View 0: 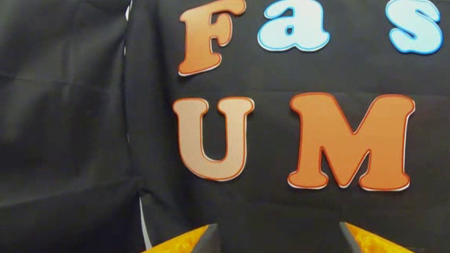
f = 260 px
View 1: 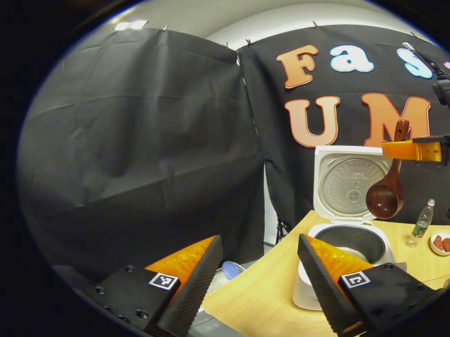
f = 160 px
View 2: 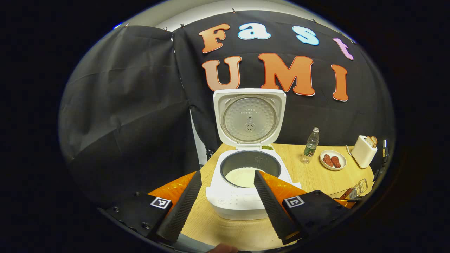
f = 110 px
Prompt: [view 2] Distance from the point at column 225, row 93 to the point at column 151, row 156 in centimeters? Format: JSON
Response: {"answer_cm": 66.3}

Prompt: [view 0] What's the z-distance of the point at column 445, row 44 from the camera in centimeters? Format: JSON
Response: {"answer_cm": 48.7}

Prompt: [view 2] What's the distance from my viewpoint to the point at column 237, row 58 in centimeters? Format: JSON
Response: {"answer_cm": 62.3}

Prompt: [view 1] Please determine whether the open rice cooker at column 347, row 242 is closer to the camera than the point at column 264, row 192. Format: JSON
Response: {"answer": true}

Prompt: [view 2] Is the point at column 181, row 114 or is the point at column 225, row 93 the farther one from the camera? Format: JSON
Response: {"answer": "point at column 181, row 114"}

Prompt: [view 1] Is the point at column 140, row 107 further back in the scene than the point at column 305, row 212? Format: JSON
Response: {"answer": false}

